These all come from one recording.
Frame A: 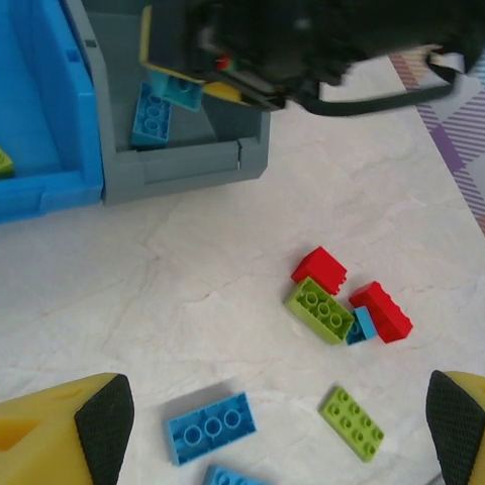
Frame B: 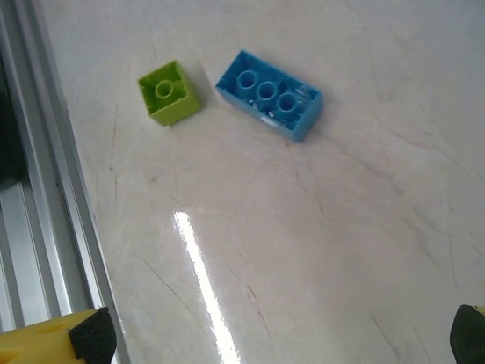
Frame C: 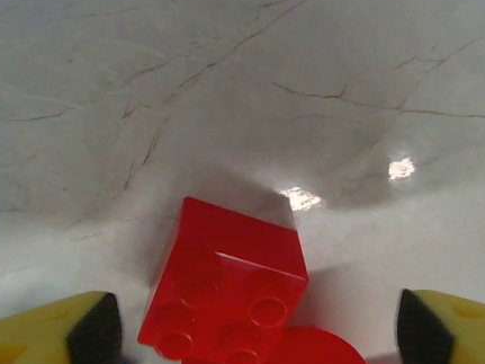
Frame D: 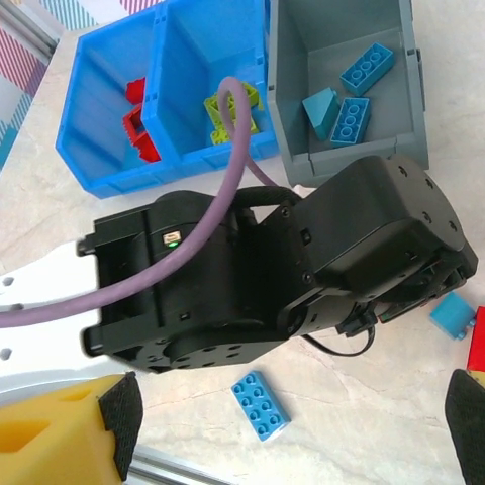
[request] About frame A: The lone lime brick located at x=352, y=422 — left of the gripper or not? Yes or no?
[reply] No.
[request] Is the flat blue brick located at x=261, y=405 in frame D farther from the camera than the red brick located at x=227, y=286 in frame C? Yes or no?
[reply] Yes.
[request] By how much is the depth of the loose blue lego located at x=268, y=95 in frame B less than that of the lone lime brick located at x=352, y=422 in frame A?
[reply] 13.3cm.
